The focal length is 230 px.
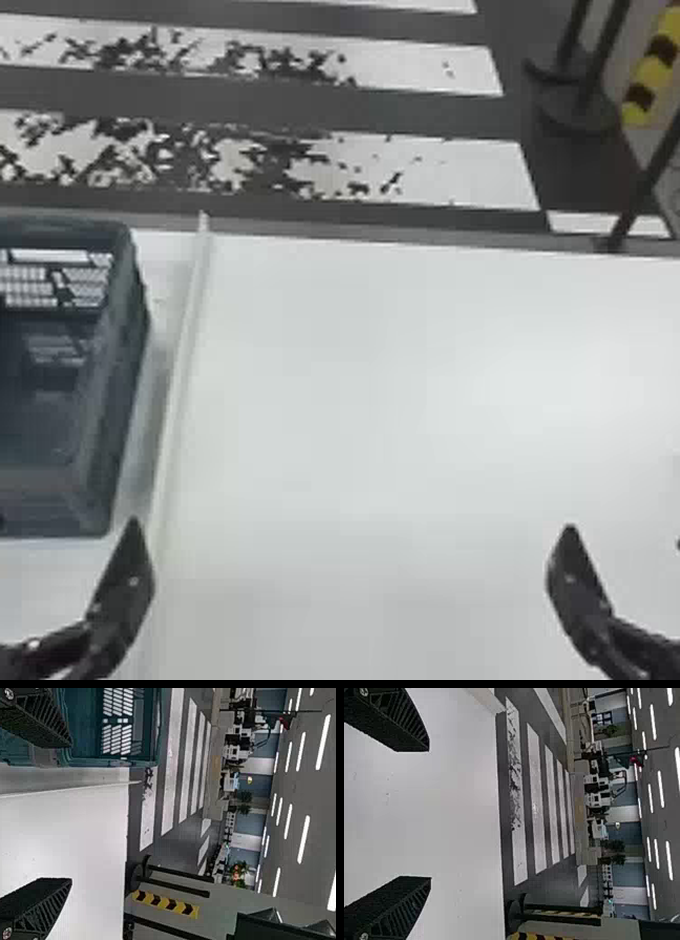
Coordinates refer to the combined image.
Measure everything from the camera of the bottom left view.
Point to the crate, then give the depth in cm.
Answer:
[84, 728], 50.3 cm

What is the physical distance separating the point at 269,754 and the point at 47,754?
14554mm

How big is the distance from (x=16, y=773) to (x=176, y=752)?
3.41 m

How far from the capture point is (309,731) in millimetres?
6987

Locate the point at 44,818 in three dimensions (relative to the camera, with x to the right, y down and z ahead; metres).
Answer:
(-0.236, 0.009, 0.424)

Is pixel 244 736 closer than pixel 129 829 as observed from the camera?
No

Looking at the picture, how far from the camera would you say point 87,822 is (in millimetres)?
549

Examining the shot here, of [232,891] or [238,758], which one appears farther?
[238,758]

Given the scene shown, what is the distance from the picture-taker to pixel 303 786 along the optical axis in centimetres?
672.5

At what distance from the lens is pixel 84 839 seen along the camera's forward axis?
54.7cm

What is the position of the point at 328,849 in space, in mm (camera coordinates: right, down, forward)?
(2958, 652, 4323)

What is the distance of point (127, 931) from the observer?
8.540 ft

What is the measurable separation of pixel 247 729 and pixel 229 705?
2935 millimetres

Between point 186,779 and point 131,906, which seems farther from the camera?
point 186,779

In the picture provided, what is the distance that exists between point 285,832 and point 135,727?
347.23 inches

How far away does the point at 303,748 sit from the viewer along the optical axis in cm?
738.5

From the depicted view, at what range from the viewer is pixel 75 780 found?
0.49 m

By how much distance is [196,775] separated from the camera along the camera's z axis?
528.8 centimetres
